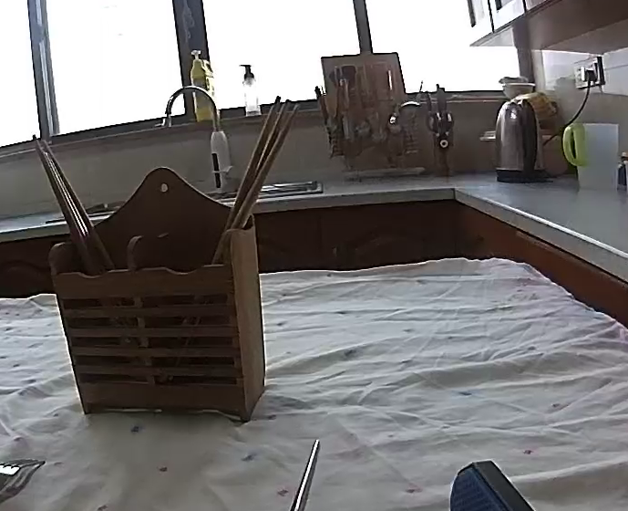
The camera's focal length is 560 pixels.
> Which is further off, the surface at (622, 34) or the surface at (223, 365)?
The surface at (622, 34)
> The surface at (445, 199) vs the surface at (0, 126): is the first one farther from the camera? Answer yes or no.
No
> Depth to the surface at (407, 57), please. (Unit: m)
About 2.10 meters
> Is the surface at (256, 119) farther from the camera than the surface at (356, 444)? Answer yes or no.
Yes
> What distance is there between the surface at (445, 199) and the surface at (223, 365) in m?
About 1.16 meters
